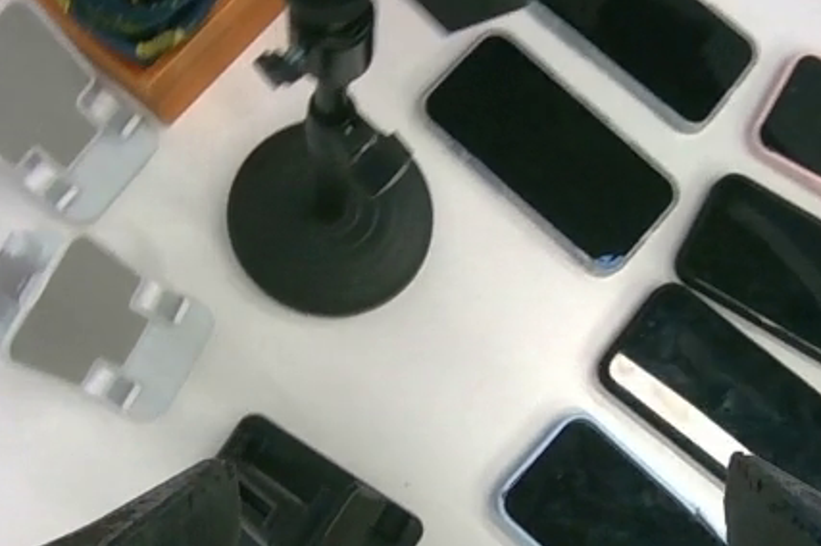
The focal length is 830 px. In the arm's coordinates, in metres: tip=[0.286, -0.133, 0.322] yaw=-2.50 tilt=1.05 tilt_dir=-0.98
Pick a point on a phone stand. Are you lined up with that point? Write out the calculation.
Phone stand: pixel (83, 322)
Going straight down, the gripper lands at: (436, 494)
Gap right in the picture ≈ -0.166 m
Gap up in the picture ≈ 0.077 m
Picture right, in the arm's axes = (cos(yaw), sin(yaw)) = (cos(-2.50), sin(-2.50)) = (-0.801, -0.598)
Picture up, in the arm's axes = (-sin(yaw), cos(yaw)) = (0.598, -0.801)
Move = gap right × picture right + gap up × picture up = -0.166 × (-0.801, -0.598) + 0.077 × (0.598, -0.801) = (0.179, 0.038) m
Target = tip + move = (0.286, -0.133) + (0.179, 0.038) = (0.465, -0.095) m
Distance to move = √(0.179² + 0.038²) = 0.183 m
Lined up (within 0.02 m)? 0.183 ≥ 0.02, so no
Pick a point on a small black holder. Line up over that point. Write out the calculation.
Small black holder: pixel (325, 537)
Going straight down, the gripper lands at: (436, 494)
Gap right in the picture ≈ -0.049 m
Gap up in the picture ≈ -0.019 m
Picture right, in the arm's axes = (cos(yaw), sin(yaw)) = (cos(-2.50), sin(-2.50)) = (-0.801, -0.598)
Picture up, in the arm's axes = (-sin(yaw), cos(yaw)) = (0.598, -0.801)
Move = gap right × picture right + gap up × picture up = -0.049 × (-0.801, -0.598) + (-0.019) × (0.598, -0.801) = (0.028, 0.045) m
Target = tip + move = (0.286, -0.133) + (0.028, 0.045) = (0.314, -0.088) m
Distance to move = √(0.028² + 0.045²) = 0.053 m
Lined up to begin with (within 0.02 m)? 0.053 ≥ 0.02, so no
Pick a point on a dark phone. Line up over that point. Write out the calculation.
Dark phone: pixel (768, 260)
Going straight down, the gripper lands at: (436, 494)
Gap right in the picture ≈ 0.192 m
Gap up in the picture ≈ 0.134 m
Picture right, in the arm's axes = (cos(yaw), sin(yaw)) = (cos(-2.50), sin(-2.50)) = (-0.801, -0.598)
Picture up, in the arm's axes = (-sin(yaw), cos(yaw)) = (0.598, -0.801)
Move = gap right × picture right + gap up × picture up = 0.192 × (-0.801, -0.598) + 0.134 × (0.598, -0.801) = (-0.074, -0.222) m
Target = tip + move = (0.286, -0.133) + (-0.074, -0.222) = (0.212, -0.355) m
Distance to move = √((-0.074)² + (-0.222)²) = 0.234 m
Lined up to begin with (within 0.02 m)? 0.234 ≥ 0.02, so no
